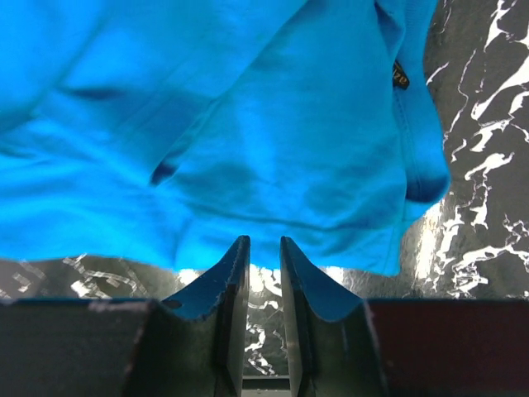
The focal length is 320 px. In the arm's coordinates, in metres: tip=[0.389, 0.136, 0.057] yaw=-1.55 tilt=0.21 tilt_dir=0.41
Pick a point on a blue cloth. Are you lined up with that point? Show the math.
Blue cloth: at (171, 128)
Where the gripper would land: (269, 201)
Offset right in the image ≈ -0.041 m
Offset up in the image ≈ 0.047 m
Image right, in the arm's axes = (cos(yaw), sin(yaw)) = (cos(-1.55), sin(-1.55)) = (0.021, -1.000)
Image up, in the arm's axes = (-sin(yaw), cos(yaw)) = (1.000, 0.021)
Move = offset right × image right + offset up × image up = -0.041 × (0.021, -1.000) + 0.047 × (1.000, 0.021) = (0.046, 0.042) m
New position = tip + move = (0.389, 0.136) + (0.046, 0.042) = (0.435, 0.178) m
Distance to move = √(0.046² + 0.042²) = 0.062 m
Lined up (within 0.02 m)? 0.062 ≥ 0.02, so no
